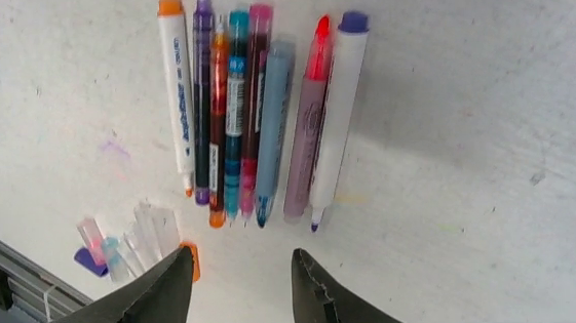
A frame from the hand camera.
the white pen at (354,27) real width (inches) ... 0.5
distance camera to the purple-ended pen at (203,16) (inches) ... 7.5
the blue pen at (281,52) camera range (inches) ... 7.3
